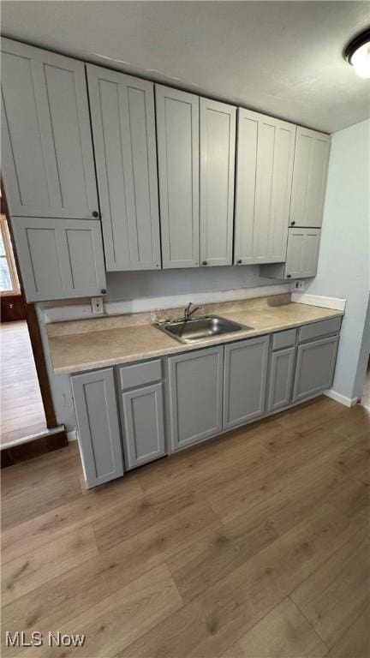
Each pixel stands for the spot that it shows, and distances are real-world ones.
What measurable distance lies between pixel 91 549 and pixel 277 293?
8.49 feet

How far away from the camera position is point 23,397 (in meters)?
2.65

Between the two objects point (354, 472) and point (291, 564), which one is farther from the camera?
point (354, 472)

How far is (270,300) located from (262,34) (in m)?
1.94

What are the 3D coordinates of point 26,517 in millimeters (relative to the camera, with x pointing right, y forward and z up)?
(-922, 1494, -1091)

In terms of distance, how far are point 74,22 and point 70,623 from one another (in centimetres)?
255

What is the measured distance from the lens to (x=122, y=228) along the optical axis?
1624 mm

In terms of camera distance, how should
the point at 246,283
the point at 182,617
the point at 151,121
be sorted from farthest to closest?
the point at 246,283 > the point at 151,121 > the point at 182,617

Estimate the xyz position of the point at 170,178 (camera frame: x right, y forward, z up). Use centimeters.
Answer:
(-10, 169, 99)

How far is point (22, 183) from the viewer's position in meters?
1.34

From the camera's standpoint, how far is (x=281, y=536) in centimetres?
136

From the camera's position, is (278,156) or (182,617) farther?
(278,156)

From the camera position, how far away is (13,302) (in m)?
5.80

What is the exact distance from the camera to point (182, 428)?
1805mm

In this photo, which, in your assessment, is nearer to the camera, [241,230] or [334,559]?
[334,559]

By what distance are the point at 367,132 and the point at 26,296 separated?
9.14 ft

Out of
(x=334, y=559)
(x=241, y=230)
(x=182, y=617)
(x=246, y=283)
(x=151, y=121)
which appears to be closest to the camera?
(x=182, y=617)

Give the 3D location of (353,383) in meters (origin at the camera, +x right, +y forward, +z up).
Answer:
(1.58, 2.42, -0.51)

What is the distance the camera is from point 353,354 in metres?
2.38

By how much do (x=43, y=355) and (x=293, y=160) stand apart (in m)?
2.50

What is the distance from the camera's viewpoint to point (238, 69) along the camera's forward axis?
1452mm

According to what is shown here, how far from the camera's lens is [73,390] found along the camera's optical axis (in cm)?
137

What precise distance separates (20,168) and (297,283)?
2.55 meters
